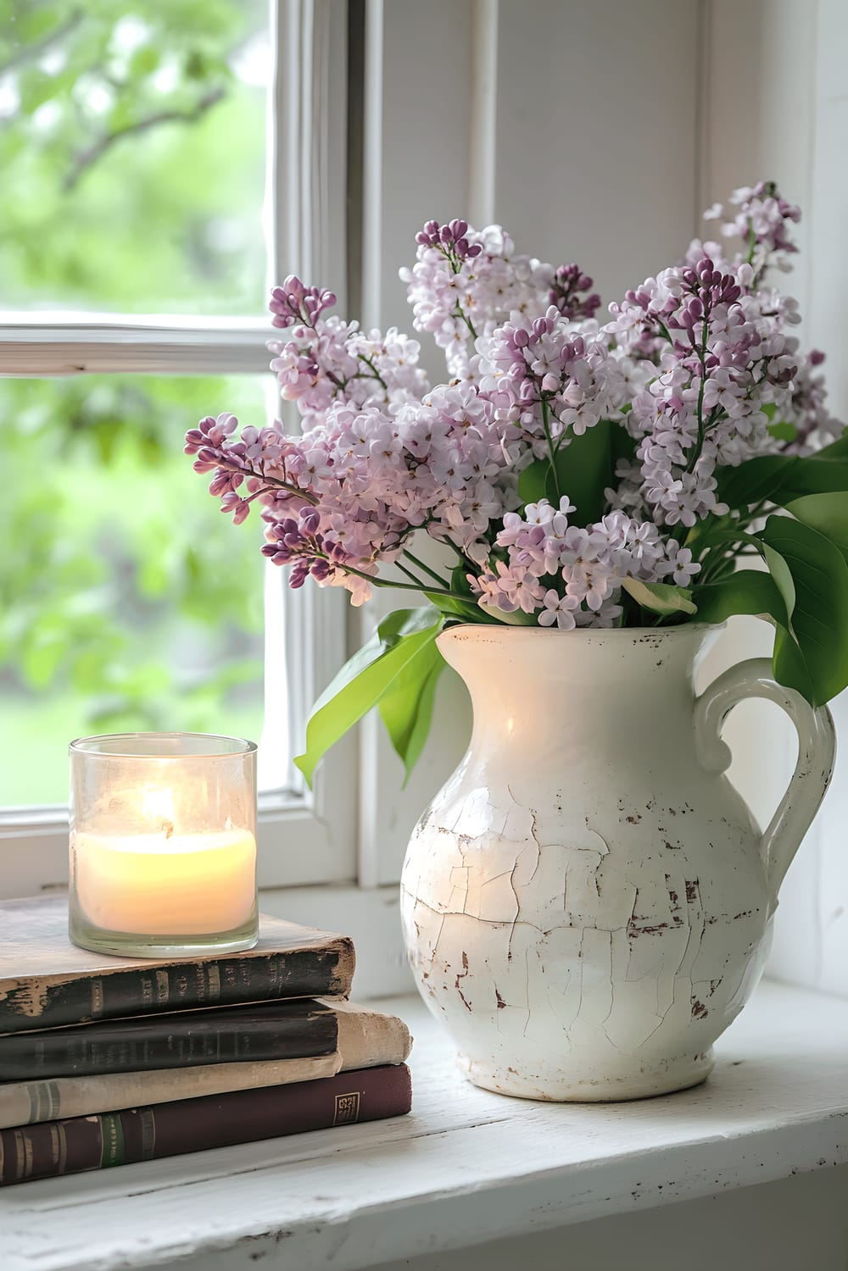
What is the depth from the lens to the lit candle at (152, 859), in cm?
136.9
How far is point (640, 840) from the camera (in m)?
1.384
